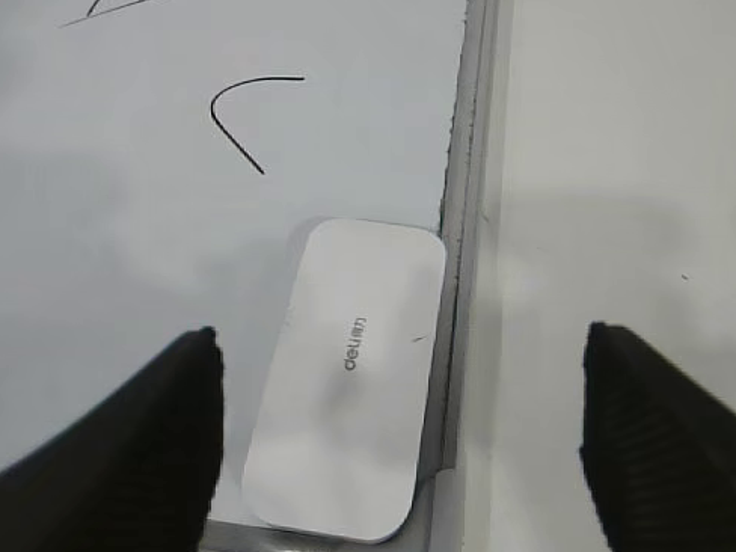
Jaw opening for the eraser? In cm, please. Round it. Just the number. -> 6
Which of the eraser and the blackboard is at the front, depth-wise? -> eraser
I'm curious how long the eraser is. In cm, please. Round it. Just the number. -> 13
